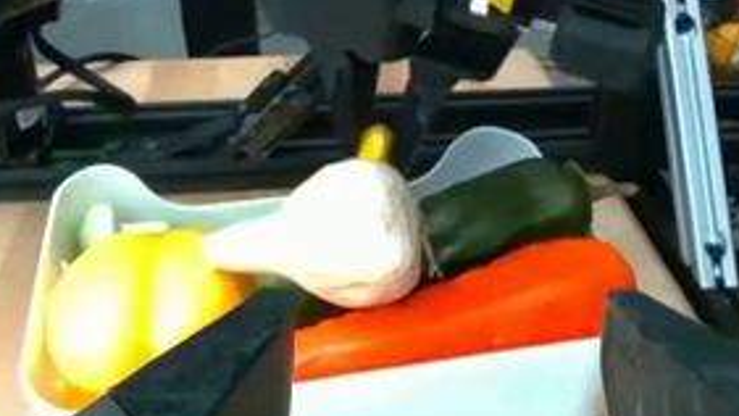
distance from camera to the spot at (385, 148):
13.2 inches
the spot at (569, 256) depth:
10.7 inches
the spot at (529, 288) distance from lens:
10.4 inches
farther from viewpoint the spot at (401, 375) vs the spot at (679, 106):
the spot at (679, 106)
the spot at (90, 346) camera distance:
10.0 inches
